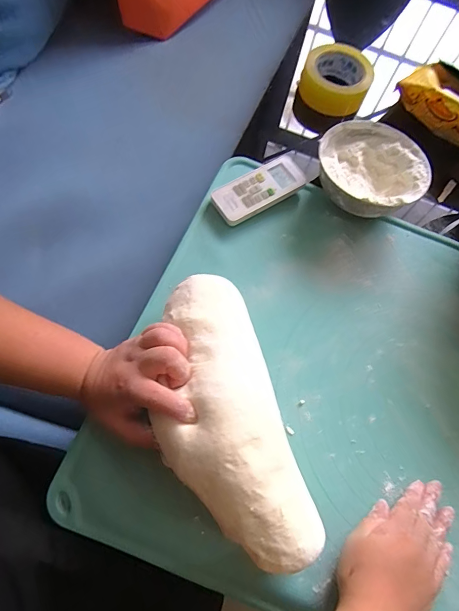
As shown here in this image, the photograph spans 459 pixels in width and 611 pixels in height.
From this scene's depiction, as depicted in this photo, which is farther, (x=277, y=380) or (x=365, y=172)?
(x=365, y=172)

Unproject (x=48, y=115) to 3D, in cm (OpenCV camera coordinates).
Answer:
(-29.8, -31.3, 60.9)

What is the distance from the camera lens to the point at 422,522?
356 mm

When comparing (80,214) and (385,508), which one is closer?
(385,508)

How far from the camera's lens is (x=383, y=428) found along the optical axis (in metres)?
0.413

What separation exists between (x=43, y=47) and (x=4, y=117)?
6.03 inches

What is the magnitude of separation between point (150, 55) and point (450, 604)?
0.867m

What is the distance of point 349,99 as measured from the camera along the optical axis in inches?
22.81

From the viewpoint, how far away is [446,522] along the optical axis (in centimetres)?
37.1

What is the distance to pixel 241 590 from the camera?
13.65 inches

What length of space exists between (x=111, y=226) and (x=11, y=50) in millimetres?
356

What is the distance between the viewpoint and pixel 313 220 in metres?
0.507

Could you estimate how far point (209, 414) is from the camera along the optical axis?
0.994 ft

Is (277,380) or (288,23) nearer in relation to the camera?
(277,380)

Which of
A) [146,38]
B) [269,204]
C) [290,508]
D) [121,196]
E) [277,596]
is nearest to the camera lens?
[290,508]

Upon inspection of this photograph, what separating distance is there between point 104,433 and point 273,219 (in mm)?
331

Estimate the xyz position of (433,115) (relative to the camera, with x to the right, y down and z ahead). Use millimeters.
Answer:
(310, -288, 559)

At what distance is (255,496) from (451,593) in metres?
0.252

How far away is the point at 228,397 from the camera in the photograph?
0.307m

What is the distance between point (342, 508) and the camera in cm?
37.5

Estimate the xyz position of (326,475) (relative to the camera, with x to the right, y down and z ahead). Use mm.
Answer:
(102, 179, 387)

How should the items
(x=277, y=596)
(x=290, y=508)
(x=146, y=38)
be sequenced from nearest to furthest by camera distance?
1. (x=290, y=508)
2. (x=277, y=596)
3. (x=146, y=38)

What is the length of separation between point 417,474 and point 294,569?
0.637 feet
